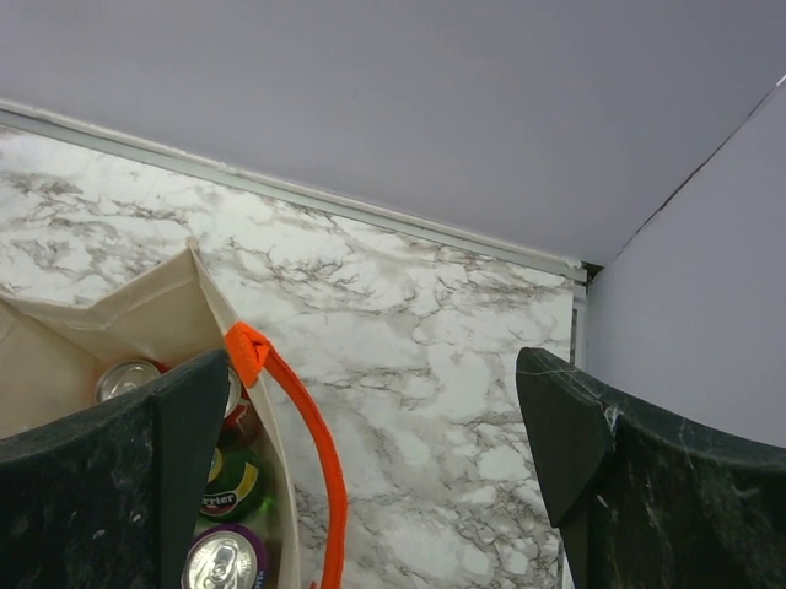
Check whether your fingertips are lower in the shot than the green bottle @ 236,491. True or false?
false
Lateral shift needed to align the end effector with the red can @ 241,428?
left: 129 mm
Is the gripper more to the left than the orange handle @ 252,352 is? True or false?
false
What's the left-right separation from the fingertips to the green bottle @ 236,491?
left: 118 mm
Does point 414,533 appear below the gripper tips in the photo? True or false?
true
